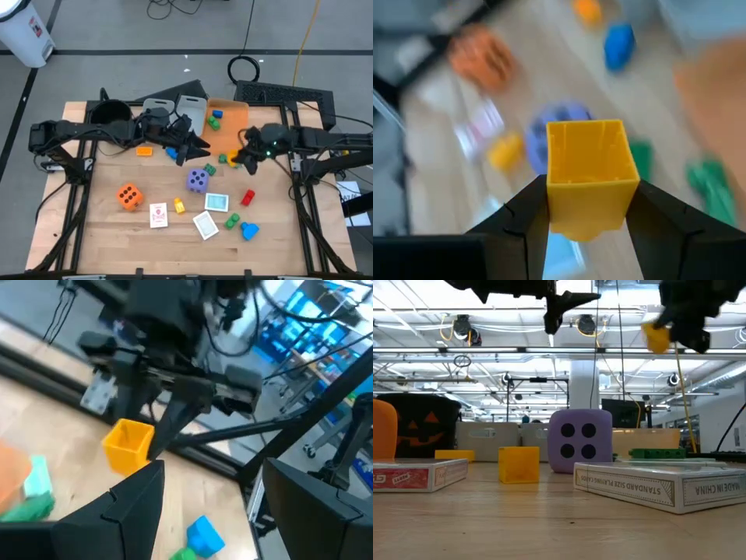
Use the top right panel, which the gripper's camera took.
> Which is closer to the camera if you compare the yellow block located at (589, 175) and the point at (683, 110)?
the yellow block located at (589, 175)
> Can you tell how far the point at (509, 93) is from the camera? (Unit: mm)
466 mm
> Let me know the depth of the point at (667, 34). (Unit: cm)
35.4 cm
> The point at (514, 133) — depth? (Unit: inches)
16.6 in
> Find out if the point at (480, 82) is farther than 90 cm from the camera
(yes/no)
no
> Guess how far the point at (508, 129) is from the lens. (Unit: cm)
43.2 cm
